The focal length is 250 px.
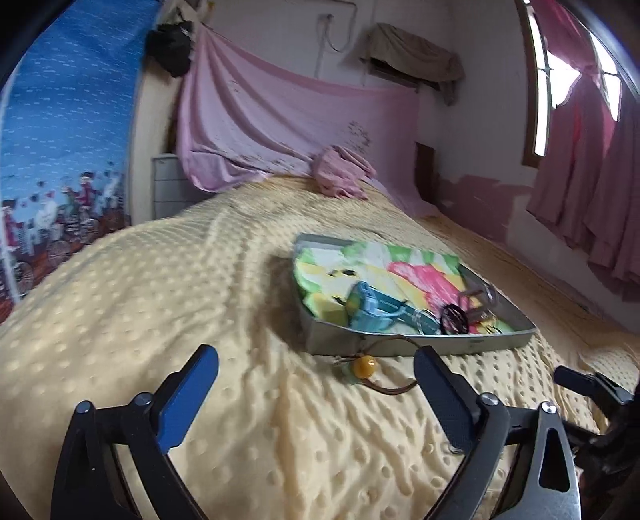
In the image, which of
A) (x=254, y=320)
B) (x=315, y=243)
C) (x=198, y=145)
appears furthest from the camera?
(x=198, y=145)

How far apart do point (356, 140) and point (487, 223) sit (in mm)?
1025

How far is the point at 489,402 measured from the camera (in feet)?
0.20

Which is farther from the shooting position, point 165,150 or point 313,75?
point 313,75

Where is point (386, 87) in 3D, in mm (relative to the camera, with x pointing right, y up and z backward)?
(527, 1446, -1385)

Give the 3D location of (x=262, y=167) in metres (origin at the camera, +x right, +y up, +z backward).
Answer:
(-0.284, 0.583, -1.180)

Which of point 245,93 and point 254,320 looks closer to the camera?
point 254,320

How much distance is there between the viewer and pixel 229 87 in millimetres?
1146

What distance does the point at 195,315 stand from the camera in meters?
0.20

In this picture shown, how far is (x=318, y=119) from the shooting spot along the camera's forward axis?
1.42 m

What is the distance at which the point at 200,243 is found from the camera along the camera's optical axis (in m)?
0.33

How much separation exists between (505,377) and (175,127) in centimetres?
173.0

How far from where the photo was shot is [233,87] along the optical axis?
3.833 feet

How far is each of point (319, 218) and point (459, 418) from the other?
0.64 m

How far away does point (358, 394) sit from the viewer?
16.9cm

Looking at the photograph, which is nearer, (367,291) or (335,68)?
(367,291)

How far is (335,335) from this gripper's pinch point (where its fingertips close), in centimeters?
6.6

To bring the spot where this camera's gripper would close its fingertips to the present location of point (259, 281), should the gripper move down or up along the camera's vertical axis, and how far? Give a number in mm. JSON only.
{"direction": "up", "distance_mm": 32}

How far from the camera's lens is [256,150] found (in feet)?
4.01

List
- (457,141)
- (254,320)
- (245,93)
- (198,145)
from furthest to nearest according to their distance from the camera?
(457,141), (245,93), (198,145), (254,320)

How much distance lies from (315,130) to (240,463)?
1721mm

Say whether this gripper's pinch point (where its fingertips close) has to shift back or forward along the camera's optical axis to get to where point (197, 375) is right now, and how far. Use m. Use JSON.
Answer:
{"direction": "back", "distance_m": 0.043}

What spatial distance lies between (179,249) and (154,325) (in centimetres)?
14.7

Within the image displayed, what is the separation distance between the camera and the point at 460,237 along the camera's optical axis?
1.11 m

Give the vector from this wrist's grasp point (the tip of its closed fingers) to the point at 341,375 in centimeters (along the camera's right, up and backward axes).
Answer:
(2.0, -4.1, -5.3)

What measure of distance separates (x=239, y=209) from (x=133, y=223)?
926 mm

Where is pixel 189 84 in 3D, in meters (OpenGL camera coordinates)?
(-0.778, 1.198, -1.006)
